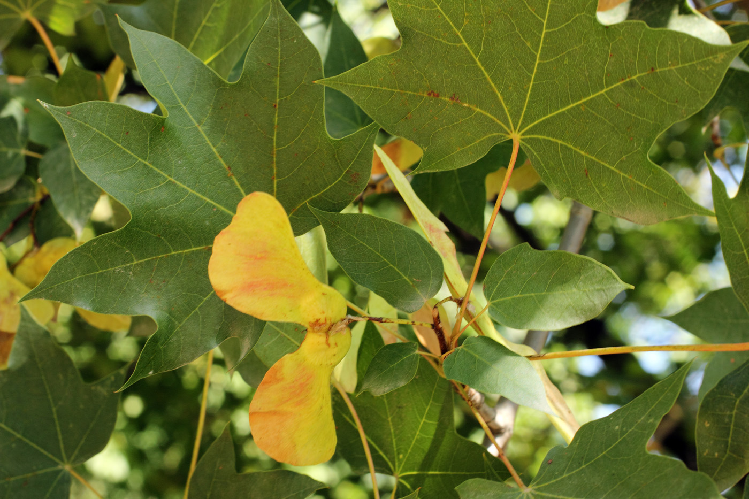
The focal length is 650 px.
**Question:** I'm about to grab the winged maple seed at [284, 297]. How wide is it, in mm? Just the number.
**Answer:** 20

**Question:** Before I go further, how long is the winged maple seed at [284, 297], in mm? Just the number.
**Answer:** 52

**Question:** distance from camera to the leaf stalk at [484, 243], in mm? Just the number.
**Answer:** 141

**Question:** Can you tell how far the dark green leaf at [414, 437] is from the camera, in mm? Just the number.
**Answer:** 162

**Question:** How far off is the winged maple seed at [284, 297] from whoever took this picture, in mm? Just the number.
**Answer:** 122

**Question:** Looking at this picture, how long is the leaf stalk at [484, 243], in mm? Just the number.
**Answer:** 47

